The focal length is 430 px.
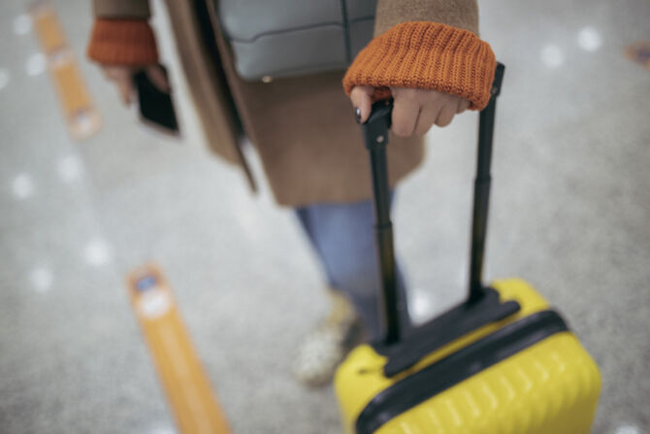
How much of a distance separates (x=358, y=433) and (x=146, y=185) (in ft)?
5.60

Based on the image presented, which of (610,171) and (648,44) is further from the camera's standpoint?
(648,44)

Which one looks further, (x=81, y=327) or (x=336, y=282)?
(x=81, y=327)

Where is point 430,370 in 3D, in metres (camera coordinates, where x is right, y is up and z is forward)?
(0.17, -0.25, 0.69)

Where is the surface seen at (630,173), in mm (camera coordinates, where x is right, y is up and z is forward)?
(1117, 160, 1569)

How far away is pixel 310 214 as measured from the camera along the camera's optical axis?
1060 mm

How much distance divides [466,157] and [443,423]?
1371 mm

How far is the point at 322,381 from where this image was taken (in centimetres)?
125

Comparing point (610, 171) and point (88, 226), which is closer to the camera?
point (610, 171)

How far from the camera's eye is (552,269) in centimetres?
138

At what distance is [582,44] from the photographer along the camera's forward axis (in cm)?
211

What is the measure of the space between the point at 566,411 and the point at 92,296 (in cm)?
159

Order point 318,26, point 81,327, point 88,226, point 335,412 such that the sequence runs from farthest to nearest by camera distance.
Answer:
point 88,226 > point 81,327 > point 335,412 > point 318,26

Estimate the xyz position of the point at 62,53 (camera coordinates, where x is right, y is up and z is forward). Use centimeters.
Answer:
(-189, 118, 309)

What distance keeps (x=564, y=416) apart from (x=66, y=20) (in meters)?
4.13

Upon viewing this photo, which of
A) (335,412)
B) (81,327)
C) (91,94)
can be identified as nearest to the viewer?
(335,412)

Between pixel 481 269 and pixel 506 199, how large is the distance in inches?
37.4

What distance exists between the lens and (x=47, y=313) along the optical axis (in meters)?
1.62

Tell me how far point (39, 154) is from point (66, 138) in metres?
0.16

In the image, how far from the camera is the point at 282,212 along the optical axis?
180 centimetres

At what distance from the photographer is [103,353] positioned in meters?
1.46

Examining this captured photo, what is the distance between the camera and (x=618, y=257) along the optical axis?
1355 millimetres

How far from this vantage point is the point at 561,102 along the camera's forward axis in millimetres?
1896
